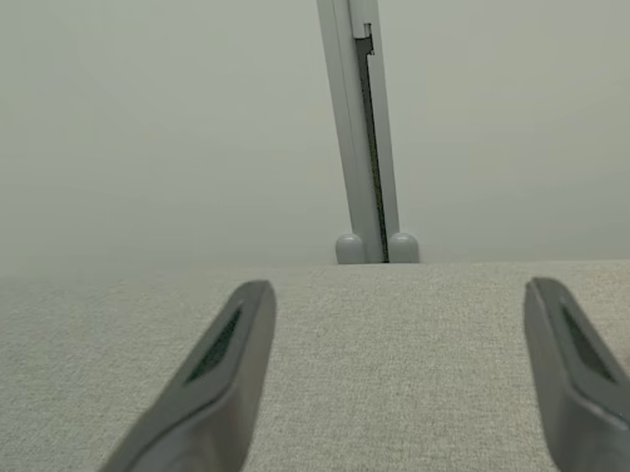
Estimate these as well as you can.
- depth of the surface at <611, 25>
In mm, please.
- Around 606 mm.
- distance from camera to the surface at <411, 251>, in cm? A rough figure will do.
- Around 79 cm.
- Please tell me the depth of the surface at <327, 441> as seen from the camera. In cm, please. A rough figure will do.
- Around 29 cm.
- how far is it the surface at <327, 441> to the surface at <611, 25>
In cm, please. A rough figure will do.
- Around 54 cm.
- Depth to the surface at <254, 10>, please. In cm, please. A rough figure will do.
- Around 70 cm.
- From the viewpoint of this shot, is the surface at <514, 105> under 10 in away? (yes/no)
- No.
